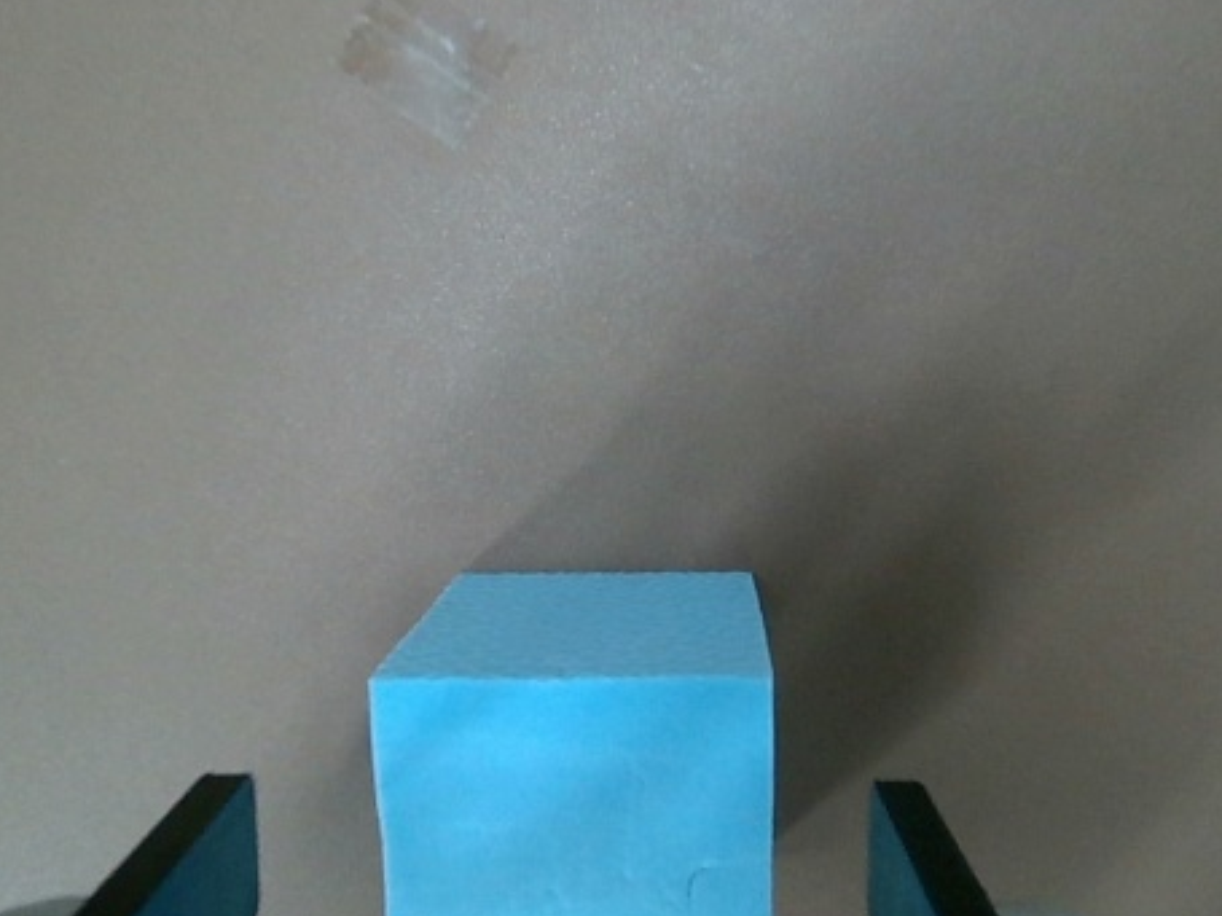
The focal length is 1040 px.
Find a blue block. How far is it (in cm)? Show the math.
Position in the image: (573, 723)
Opposite edges: (380, 805), (772, 805)
Size in pixels = 772 - 380 = 392 px
Physical size ≈ 5.6 cm
Distance = focal length × physical size / size in pixels = 1040 × 5.6 / 392 = 14.9 cm
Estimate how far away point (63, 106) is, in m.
0.20
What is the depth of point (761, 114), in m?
0.20
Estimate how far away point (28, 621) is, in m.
0.21
